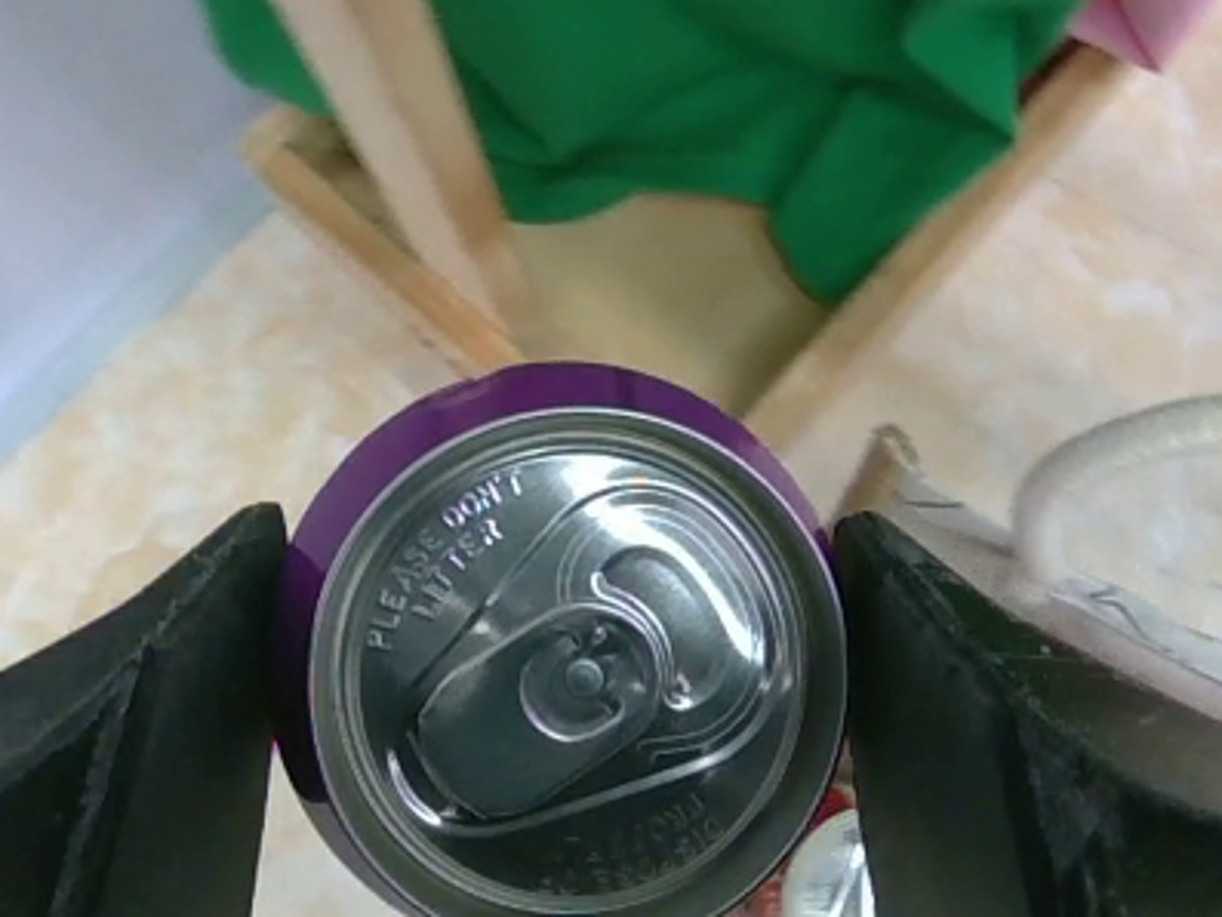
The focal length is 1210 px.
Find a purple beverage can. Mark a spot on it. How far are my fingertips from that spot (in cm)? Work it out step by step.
Where the fingertips would meet: at (571, 544), depth ≈ 14.9 cm
Purple beverage can: at (558, 663), depth ≈ 12.0 cm
Ahead = object depth - fingertip depth = 12.0 - 14.9 = -2.9 cm
Right of the fingertips ≈ -0.1 cm
Down from the fingertips ≈ 0.8 cm
Straight-line distance = √(ahead² + right² + down²) = √((-2.9)² + (-0.1)² + 0.8²) = 3.0 cm
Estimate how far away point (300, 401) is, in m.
0.488
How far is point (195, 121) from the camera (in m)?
0.503
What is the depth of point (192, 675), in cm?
10.3
